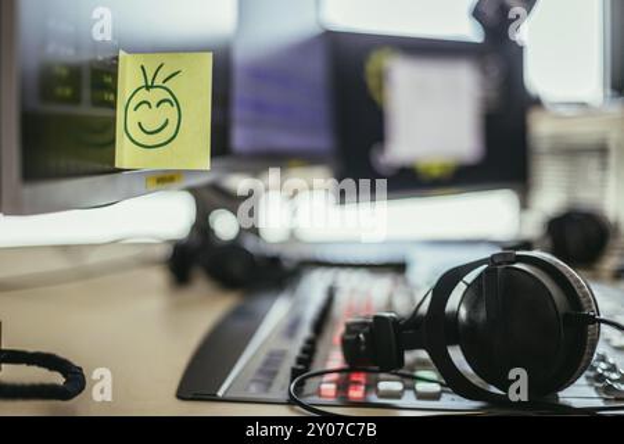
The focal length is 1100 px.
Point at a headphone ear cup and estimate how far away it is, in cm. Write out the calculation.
Location: (583, 305)
Edge pixels: (555, 257), (590, 364)
Size in pixels = sqrt((590 - 555)^2 + (364 - 257)^2) = 113 px
Physical size: about 7.2 cm
Depth = focal length * physical size / size in pixels = 1100 * 7.2 / 113 = 70.1 cm
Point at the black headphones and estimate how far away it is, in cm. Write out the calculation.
Location: (492, 326)
Edge pixels: (343, 343), (620, 326)
Size in pixels = sqrt((620 - 343)^2 + (343 - 326)^2) = 278 px
Physical size: about 18.0 cm
Depth = focal length * physical size / size in pixels = 1100 * 18.0 / 278 = 71.2 cm
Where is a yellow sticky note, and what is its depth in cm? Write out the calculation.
Location: (164, 111)
Edge pixels: (158, 168), (169, 53)
Size in pixels = sqrt((169 - 158)^2 + (168 - 53)^2) = 116 px
Physical size: about 7.7 cm
Depth = focal length * physical size / size in pixels = 1100 * 7.7 / 116 = 73.0 cm
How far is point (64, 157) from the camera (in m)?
0.72
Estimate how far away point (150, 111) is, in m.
0.73
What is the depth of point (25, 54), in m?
0.68
